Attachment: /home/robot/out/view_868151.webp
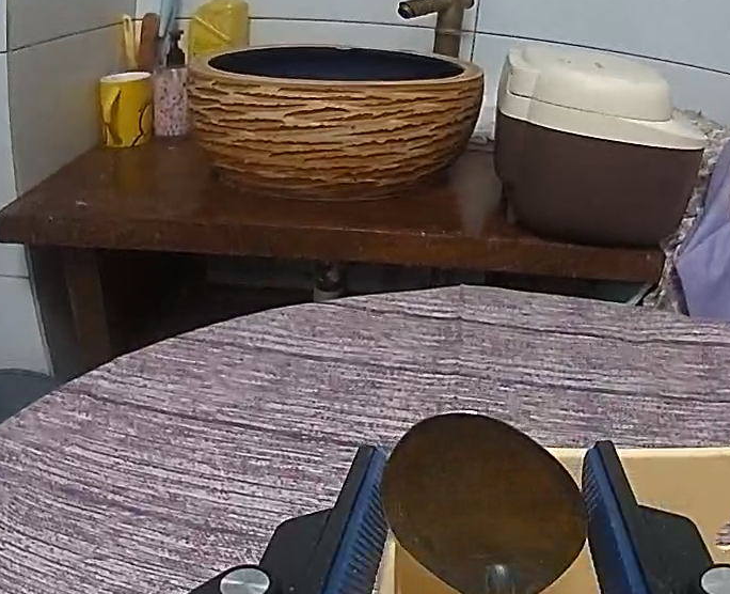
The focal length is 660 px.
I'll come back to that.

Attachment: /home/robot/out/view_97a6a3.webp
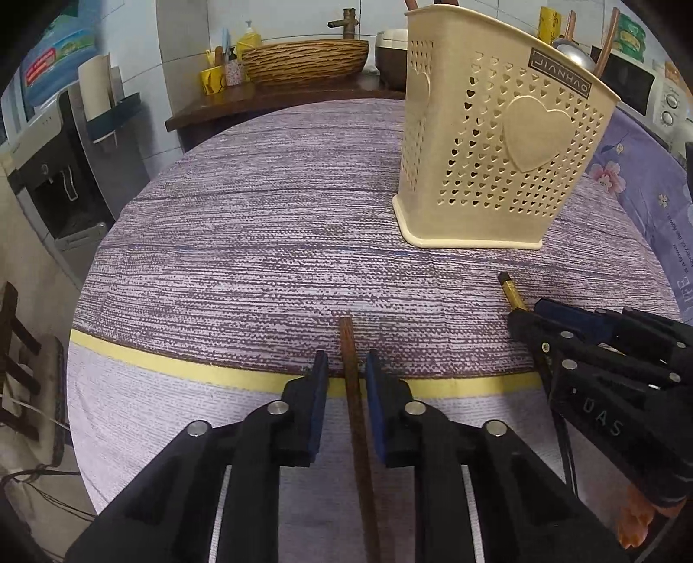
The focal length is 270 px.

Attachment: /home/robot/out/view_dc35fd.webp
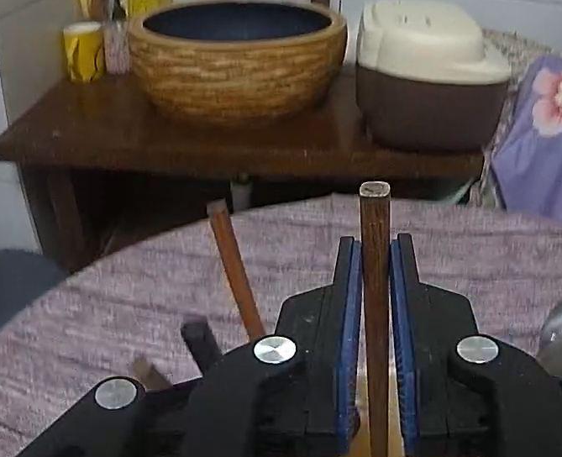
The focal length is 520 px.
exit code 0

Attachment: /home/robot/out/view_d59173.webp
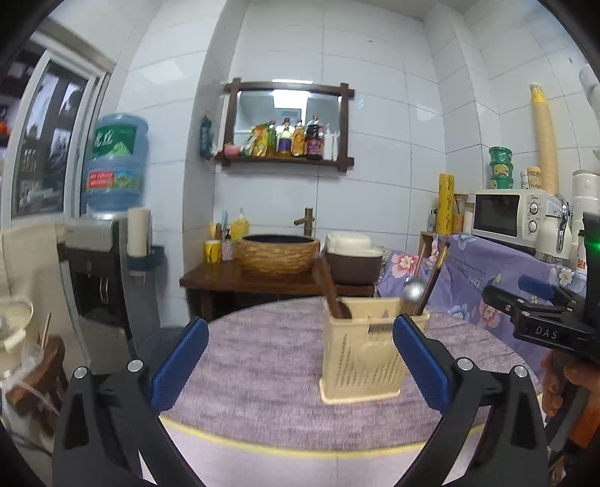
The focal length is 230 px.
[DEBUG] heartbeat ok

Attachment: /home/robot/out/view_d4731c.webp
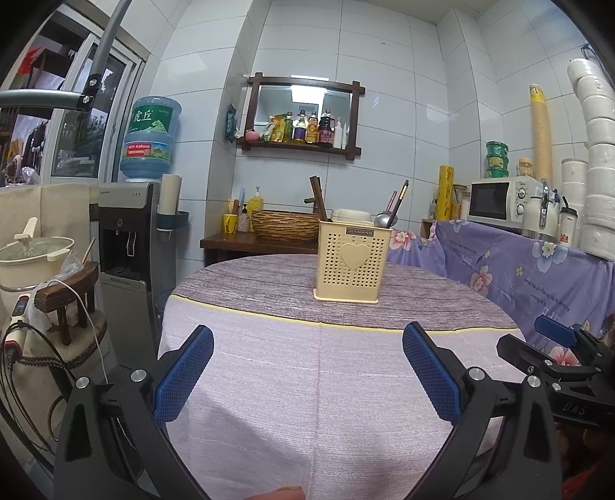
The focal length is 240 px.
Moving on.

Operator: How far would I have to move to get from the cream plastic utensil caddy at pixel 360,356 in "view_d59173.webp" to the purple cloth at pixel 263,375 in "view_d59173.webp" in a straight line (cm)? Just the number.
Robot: 18.2
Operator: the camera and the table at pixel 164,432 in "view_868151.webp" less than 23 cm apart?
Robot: no
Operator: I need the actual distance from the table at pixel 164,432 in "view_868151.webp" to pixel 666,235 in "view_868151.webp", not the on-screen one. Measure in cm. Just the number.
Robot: 56.5
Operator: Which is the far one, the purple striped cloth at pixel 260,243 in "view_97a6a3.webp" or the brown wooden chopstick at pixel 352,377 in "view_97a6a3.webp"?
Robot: purple striped cloth
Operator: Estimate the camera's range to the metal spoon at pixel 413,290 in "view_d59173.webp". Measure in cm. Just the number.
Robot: 31.6
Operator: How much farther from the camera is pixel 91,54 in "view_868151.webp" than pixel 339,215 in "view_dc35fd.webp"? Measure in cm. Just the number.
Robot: 29.9
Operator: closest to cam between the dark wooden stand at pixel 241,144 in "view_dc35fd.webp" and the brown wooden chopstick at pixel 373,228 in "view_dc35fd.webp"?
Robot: brown wooden chopstick
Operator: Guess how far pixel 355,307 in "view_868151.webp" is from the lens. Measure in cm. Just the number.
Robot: 52.1
